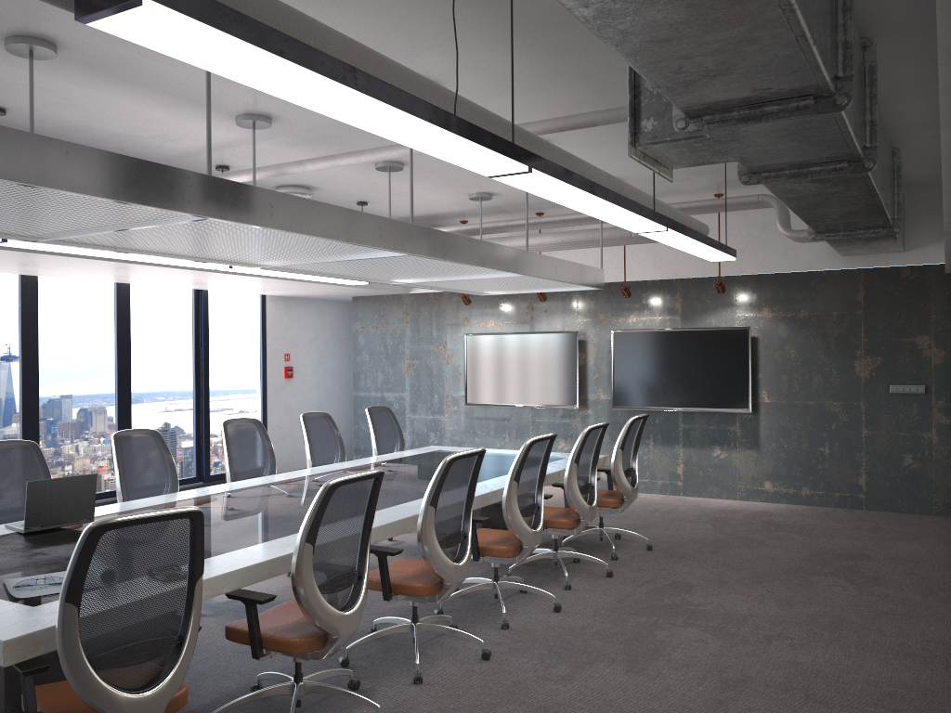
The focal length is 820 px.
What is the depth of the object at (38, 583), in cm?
329.0
